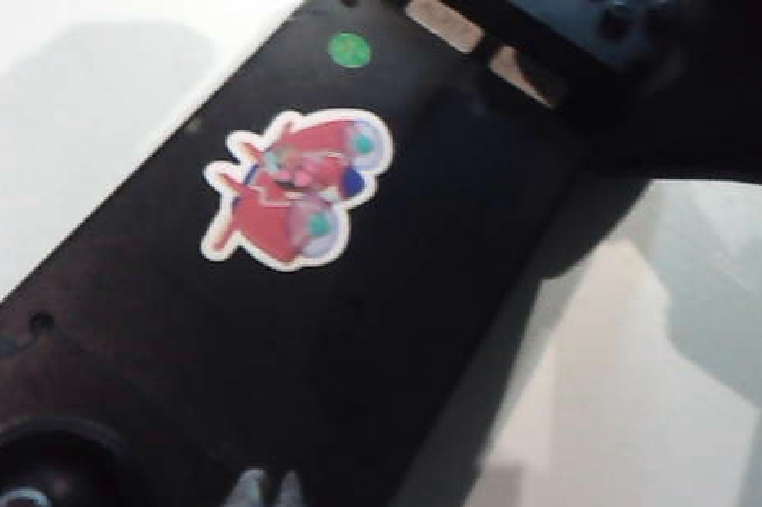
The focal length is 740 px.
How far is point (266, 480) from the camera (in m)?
0.130
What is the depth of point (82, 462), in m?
0.120
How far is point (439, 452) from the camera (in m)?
0.175
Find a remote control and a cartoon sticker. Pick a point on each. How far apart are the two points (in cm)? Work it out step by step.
Remote control: pixel (296, 242), depth: about 15.4 cm
Cartoon sticker: pixel (292, 185), depth: about 16.0 cm
Difference in the image plane: about 1.2 cm
Depth difference = 16.0 - 15.4 = 0.6 cm
Total distance = sqrt(difference in the image plane^2 + depth difference^2) = sqrt(1.2^2 + 0.6^2) = 1.3 cm
